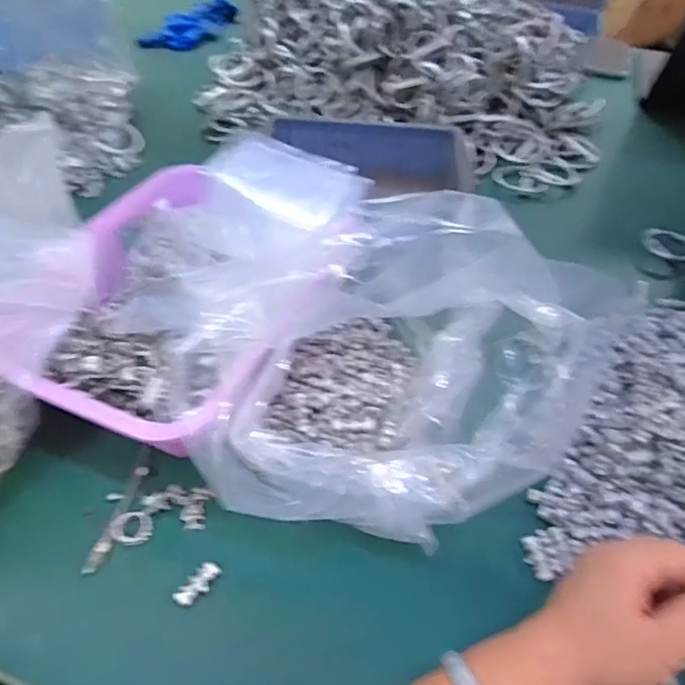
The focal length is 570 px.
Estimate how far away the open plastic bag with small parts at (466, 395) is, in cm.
43.8
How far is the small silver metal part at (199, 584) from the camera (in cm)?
38.4
